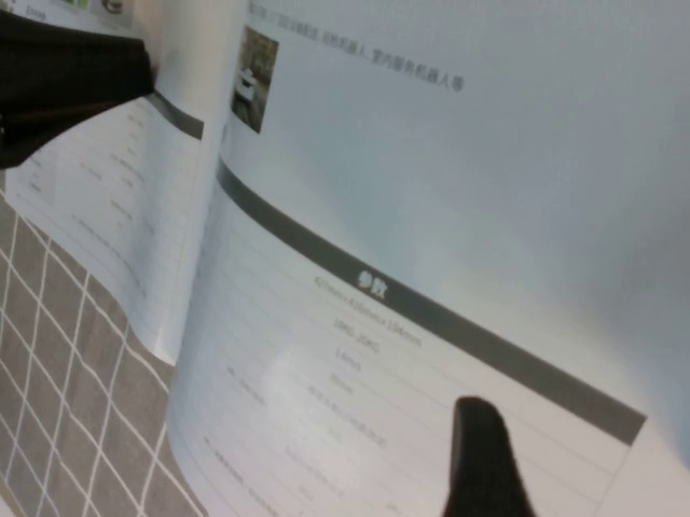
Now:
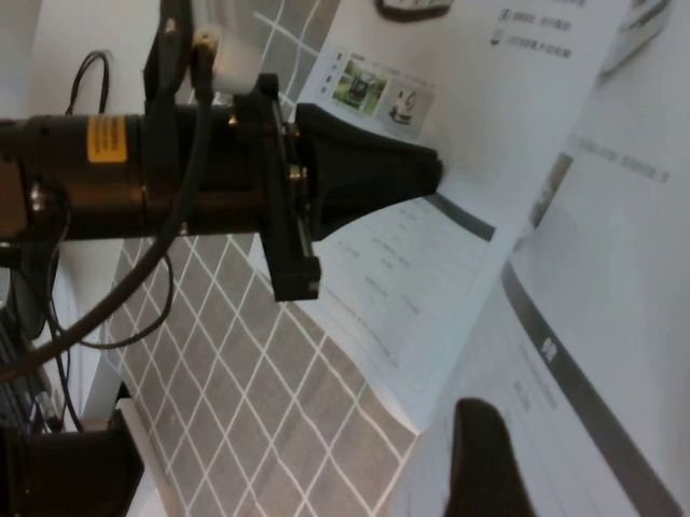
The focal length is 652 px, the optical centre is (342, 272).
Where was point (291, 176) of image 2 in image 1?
out of view
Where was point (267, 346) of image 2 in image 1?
[41, 294]
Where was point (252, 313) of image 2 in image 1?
[23, 261]
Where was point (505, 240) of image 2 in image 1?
[213, 135]
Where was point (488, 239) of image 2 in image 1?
[200, 137]
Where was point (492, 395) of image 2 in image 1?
[217, 311]
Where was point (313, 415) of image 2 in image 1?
[91, 362]
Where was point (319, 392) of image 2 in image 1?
[93, 336]
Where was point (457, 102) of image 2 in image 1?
out of view
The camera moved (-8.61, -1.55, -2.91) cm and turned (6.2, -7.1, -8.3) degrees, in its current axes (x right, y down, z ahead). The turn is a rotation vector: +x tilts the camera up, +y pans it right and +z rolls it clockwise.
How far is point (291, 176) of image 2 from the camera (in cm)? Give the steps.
Match in image 1: out of view, so can't triangulate
Depth by eye ≈ 29.0 cm
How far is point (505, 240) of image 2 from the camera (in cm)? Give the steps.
Match in image 1: (213, 135)
Lens distortion: small
Corrected for the turn = (213, 135) rotated by (-6.2, 7.1, 8.3) degrees = (312, 198)
Parallax in x = 312 − 505 = -193 px
Pixels from centre = 312 − 342 = -30 px
Depth = (focal length × move right − pixels from centre × move ahead) ÷ parallax = (652 × (-8.61) − (-30) × (-2.91)) ÷ (-193) = (-5613.72 − 87.3) ÷ (-193) = -5701.02 ÷ (-193) = 29.5 cm
